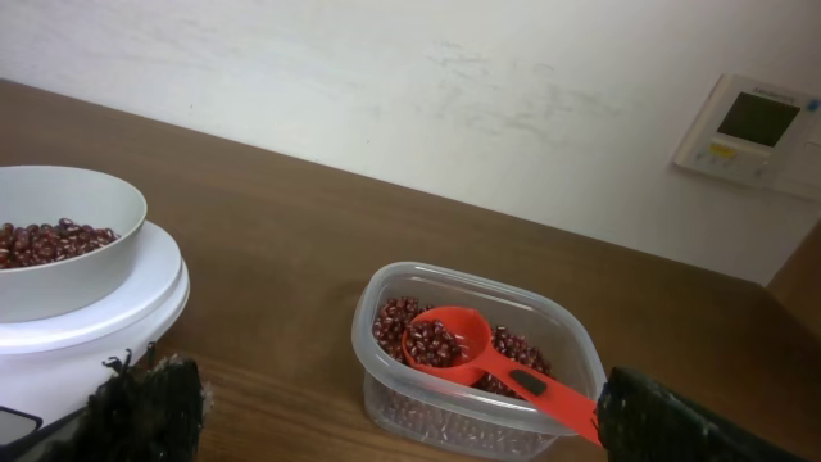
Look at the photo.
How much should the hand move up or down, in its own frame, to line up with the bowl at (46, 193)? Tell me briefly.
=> It's 1.0 inches down in the gripper's frame.
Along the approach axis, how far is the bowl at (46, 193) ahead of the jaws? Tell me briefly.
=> Roughly 7.9 inches ahead of the tips.
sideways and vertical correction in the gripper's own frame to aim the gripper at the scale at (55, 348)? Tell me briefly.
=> Go 7.9 inches left and 3.4 inches down.
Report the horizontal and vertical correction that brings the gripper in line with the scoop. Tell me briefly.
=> Go 3.1 inches right and 4.0 inches down.
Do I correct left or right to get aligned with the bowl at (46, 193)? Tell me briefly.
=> The answer is left.
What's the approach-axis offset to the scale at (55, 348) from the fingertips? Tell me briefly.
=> Close to 4.4 inches.
